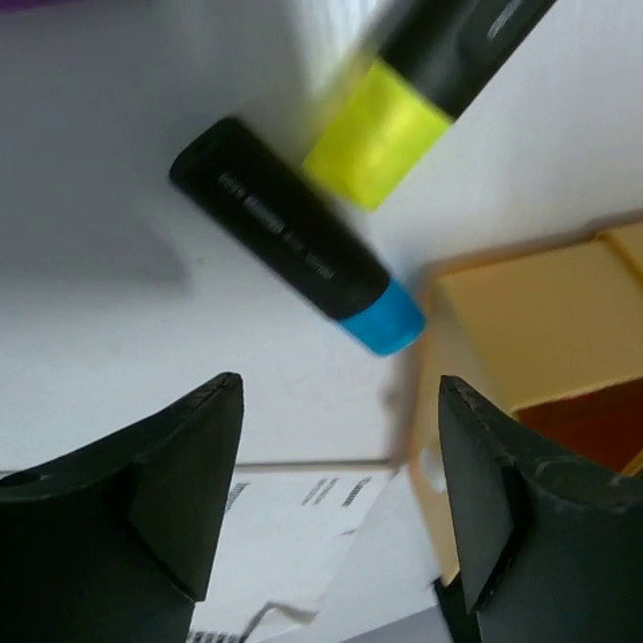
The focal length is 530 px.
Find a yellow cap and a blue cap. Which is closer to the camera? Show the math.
Yellow cap: pixel (386, 126), depth ≈ 12.8 cm
Blue cap: pixel (391, 322), depth ≈ 18.7 cm
Compare the depths: 12.8 < 18.7
Answer: yellow cap
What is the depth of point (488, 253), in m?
0.20
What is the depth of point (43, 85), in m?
0.11
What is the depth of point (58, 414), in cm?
19.6
